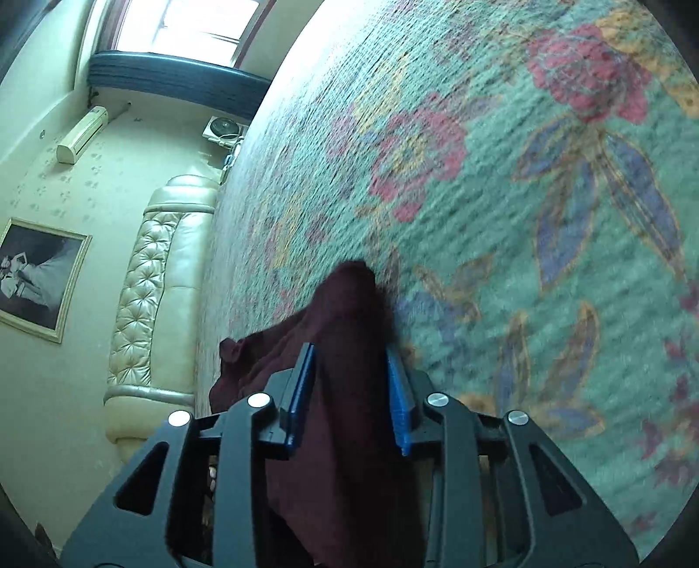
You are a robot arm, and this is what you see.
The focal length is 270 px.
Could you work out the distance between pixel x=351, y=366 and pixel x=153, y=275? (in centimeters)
My estimate is 169.6 centimetres.
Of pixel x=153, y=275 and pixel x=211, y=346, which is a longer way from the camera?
That would be pixel x=153, y=275.
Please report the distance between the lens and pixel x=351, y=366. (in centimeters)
Pixel x=351, y=366 sits about 10.8 centimetres away.
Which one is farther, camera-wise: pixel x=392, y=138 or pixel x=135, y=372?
Pixel x=135, y=372 is farther.
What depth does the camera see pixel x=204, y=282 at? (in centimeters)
Close to 128.2 centimetres.
